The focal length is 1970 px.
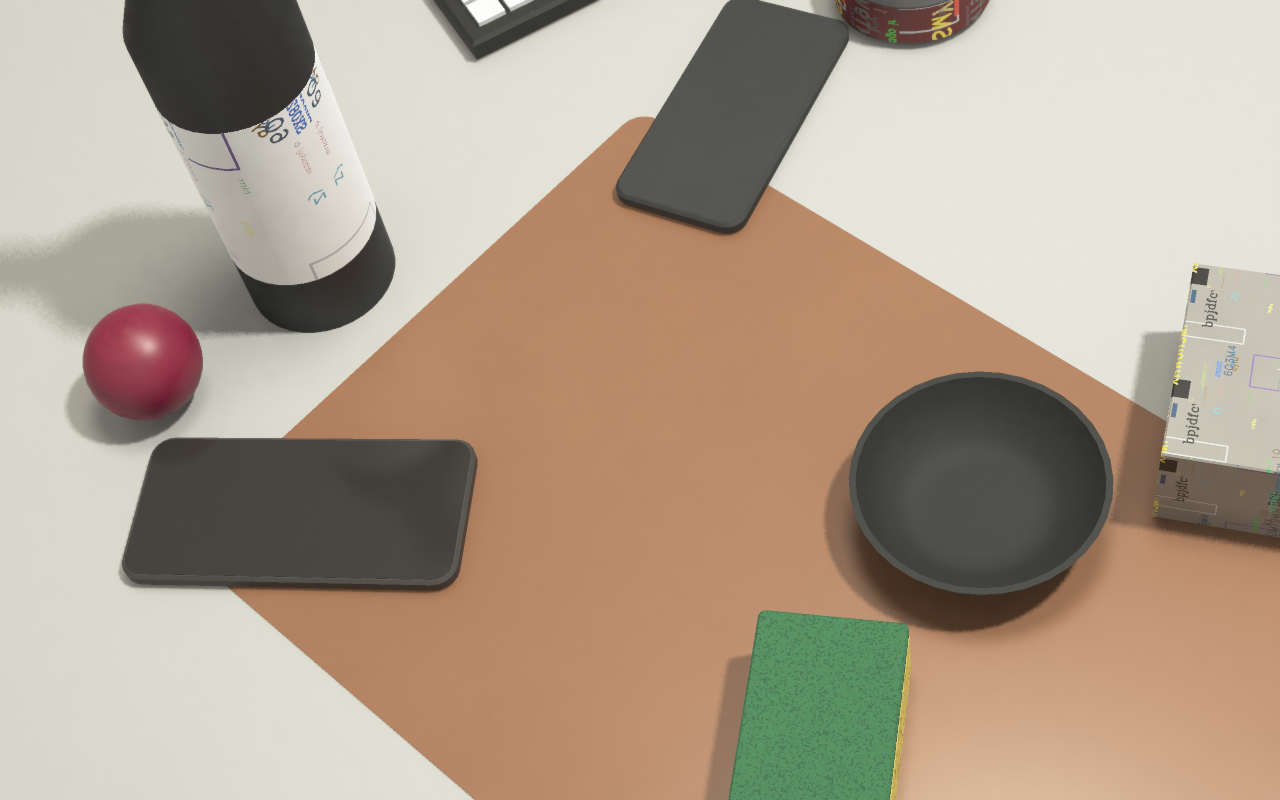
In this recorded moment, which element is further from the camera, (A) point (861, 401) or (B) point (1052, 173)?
(B) point (1052, 173)

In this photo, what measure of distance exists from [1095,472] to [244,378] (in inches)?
16.32

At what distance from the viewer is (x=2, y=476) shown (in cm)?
96.6

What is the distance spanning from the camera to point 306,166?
900mm

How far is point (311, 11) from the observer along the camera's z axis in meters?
1.119

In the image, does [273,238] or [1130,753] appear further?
[273,238]

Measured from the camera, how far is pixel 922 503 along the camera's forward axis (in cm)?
88.1

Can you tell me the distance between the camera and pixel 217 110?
854mm

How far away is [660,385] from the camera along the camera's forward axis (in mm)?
941

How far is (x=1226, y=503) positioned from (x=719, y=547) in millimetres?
220

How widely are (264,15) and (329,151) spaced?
0.088 metres

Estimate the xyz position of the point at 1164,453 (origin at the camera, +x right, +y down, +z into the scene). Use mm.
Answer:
(219, 22, 823)

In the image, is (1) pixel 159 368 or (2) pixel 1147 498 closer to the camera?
(2) pixel 1147 498

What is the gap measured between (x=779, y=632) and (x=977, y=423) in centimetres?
14.8

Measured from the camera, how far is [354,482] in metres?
0.924

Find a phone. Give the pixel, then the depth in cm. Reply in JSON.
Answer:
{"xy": [733, 115], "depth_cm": 101.9}

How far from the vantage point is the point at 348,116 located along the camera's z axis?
106.9cm

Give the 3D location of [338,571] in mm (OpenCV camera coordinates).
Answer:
(-137, 78, 898)
